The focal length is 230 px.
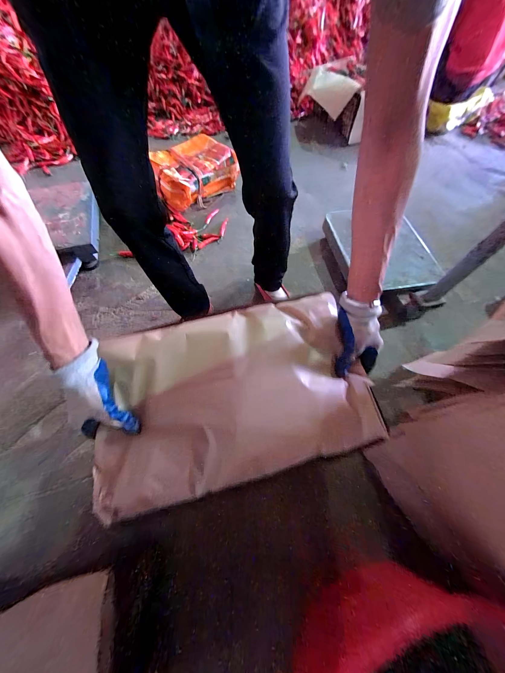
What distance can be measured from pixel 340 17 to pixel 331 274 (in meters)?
2.184

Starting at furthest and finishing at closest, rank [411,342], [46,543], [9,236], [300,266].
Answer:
[300,266] > [411,342] > [46,543] > [9,236]

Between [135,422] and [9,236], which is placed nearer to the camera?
[9,236]

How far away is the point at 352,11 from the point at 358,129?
1256 millimetres

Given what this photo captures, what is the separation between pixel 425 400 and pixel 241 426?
1.342 feet

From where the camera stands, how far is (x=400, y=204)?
11.36 inches

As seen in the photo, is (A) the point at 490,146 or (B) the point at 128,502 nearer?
(B) the point at 128,502

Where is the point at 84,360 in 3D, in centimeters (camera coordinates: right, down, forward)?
(-22.7, 3.2, 30.8)

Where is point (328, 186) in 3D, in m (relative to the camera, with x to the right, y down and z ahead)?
(0.428, -0.846, 1.288)

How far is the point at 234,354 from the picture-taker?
386 millimetres

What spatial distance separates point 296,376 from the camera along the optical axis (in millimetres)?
374

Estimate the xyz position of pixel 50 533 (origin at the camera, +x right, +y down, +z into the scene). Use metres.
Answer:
(-0.428, 0.417, 0.484)

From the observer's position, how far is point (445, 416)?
16.91 inches

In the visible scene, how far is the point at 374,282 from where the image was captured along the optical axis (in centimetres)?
34.8

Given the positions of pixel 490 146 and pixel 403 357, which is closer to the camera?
pixel 403 357

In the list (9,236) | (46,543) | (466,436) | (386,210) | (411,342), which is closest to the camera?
(9,236)

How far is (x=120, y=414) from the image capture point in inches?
13.33

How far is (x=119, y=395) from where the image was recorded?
36.2cm

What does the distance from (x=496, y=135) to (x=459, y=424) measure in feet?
6.697

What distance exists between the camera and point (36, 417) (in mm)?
658

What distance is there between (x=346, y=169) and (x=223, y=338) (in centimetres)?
134.4

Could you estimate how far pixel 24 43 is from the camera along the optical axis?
1.206m

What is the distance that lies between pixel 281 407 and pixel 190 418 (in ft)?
0.464
